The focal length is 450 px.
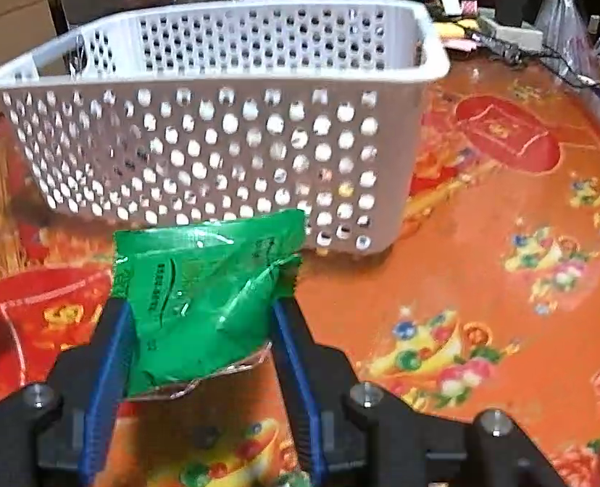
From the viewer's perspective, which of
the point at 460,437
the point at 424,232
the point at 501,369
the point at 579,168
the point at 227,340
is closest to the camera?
the point at 460,437

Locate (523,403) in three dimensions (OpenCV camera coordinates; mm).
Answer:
(118, 83, 198)

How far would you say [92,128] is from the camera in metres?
0.236

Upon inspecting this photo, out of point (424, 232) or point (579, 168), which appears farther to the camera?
point (579, 168)

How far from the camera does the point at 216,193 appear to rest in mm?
254

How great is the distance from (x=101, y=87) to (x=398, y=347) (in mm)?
215

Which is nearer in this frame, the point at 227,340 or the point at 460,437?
the point at 460,437

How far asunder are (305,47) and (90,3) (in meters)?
0.475

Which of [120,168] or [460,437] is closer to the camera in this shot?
[460,437]

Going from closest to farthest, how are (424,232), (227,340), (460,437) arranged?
(460,437), (227,340), (424,232)

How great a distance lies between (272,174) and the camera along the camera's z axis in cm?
23.7

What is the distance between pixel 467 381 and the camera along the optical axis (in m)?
0.213

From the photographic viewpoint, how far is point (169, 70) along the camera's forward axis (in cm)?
41.3

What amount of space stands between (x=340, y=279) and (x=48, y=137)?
210mm

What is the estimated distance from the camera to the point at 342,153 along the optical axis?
0.221m

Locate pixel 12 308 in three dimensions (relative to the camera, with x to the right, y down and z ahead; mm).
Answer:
(-185, 48, 247)

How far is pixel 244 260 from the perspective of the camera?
12.7cm

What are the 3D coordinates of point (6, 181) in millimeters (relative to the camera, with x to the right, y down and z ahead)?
(-290, -57, 370)

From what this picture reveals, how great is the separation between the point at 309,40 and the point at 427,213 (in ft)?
0.620

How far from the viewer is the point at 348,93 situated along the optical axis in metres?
0.197

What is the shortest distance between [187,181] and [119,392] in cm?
18.2

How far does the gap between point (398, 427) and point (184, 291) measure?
7.4 cm

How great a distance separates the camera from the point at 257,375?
0.724 feet
